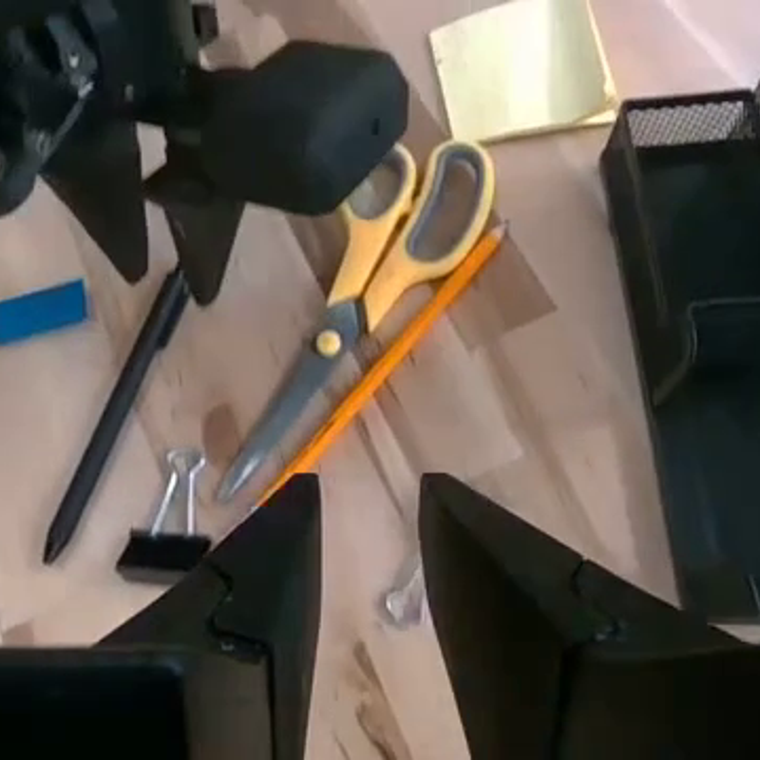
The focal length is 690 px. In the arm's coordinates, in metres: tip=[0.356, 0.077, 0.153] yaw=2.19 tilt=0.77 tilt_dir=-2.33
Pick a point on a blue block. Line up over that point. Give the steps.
Blue block: at (45, 309)
Going straight down, the gripper lands at: (421, 592)
Offset right in the image ≈ -0.165 m
Offset up in the image ≈ 0.126 m
Image right, in the arm's axes = (cos(yaw), sin(yaw)) = (cos(2.19), sin(2.19)) = (-0.580, 0.814)
Image up, in the arm's axes = (-sin(yaw), cos(yaw)) = (-0.814, -0.580)
Move = offset right × image right + offset up × image up = -0.165 × (-0.580, 0.814) + 0.126 × (-0.814, -0.580) = (-0.007, -0.207) m
Target = tip + move = (0.356, 0.077) + (-0.007, -0.207) = (0.349, -0.130) m
Distance to move = √((-0.007)² + (-0.207)²) = 0.207 m
Lined up before moving (within 0.02 m)? 0.207 ≥ 0.02, so no
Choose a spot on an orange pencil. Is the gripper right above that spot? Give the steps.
Orange pencil: at (486, 245)
Going straight down, the gripper lands at: (421, 592)
Offset right in the image ≈ 0.036 m
Offset up in the image ≈ 0.145 m
Image right, in the arm's axes = (cos(yaw), sin(yaw)) = (cos(2.19), sin(2.19)) = (-0.580, 0.814)
Image up, in the arm's axes = (-sin(yaw), cos(yaw)) = (-0.814, -0.580)
Move = offset right × image right + offset up × image up = 0.036 × (-0.580, 0.814) + 0.145 × (-0.814, -0.580) = (-0.139, -0.055) m
Target = tip + move = (0.356, 0.077) + (-0.139, -0.055) = (0.217, 0.022) m
Distance to move = √((-0.139)² + (-0.055)²) = 0.149 m
Lined up (within 0.02 m)? 0.149 ≥ 0.02, so no
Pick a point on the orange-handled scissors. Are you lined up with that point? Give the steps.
Orange-handled scissors: at (412, 231)
Going straight down, the gripper lands at: (421, 592)
Offset right in the image ≈ 0.004 m
Offset up in the image ≈ 0.151 m
Image right, in the arm's axes = (cos(yaw), sin(yaw)) = (cos(2.19), sin(2.19)) = (-0.580, 0.814)
Image up, in the arm's axes = (-sin(yaw), cos(yaw)) = (-0.814, -0.580)
Move = offset right × image right + offset up × image up = 0.004 × (-0.580, 0.814) + 0.151 × (-0.814, -0.580) = (-0.125, -0.084) m
Target = tip + move = (0.356, 0.077) + (-0.125, -0.084) = (0.231, -0.007) m
Distance to move = √((-0.125)² + (-0.084)²) = 0.151 m
Lined up (within 0.02 m)? 0.151 ≥ 0.02, so no
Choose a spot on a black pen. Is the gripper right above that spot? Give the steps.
Black pen: at (163, 330)
Going straight down, the gripper lands at: (421, 592)
Offset right in the image ≈ -0.108 m
Offset up in the image ≈ 0.112 m
Image right, in the arm's axes = (cos(yaw), sin(yaw)) = (cos(2.19), sin(2.19)) = (-0.580, 0.814)
Image up, in the arm's axes = (-sin(yaw), cos(yaw)) = (-0.814, -0.580)
Move = offset right × image right + offset up × image up = -0.108 × (-0.580, 0.814) + 0.112 × (-0.814, -0.580) = (-0.029, -0.153) m
Target = tip + move = (0.356, 0.077) + (-0.029, -0.153) = (0.327, -0.076) m
Distance to move = √((-0.029)² + (-0.153)²) = 0.156 m
Lined up (within 0.02 m)? 0.156 ≥ 0.02, so no
